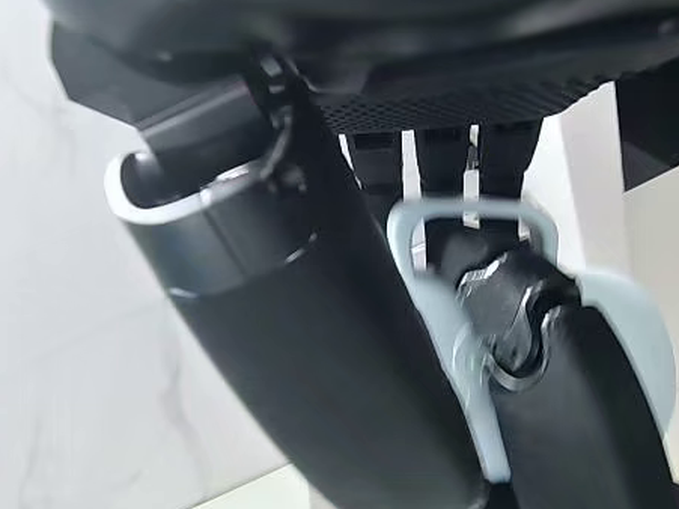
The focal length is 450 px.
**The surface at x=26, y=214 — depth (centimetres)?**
71

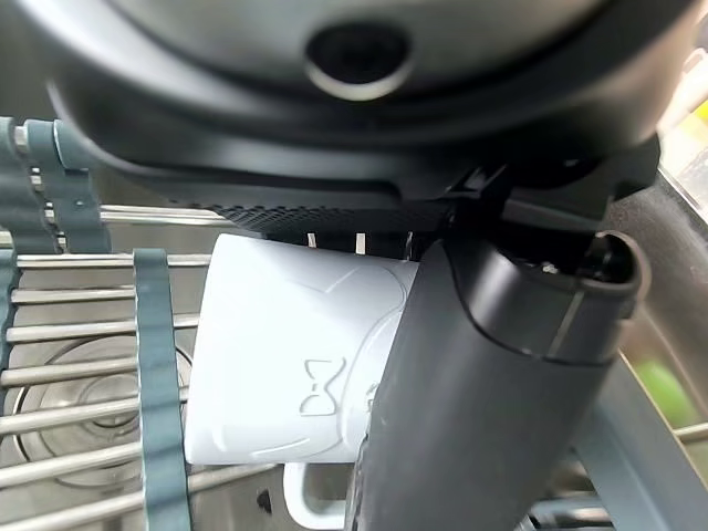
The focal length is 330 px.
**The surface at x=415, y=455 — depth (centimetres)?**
8

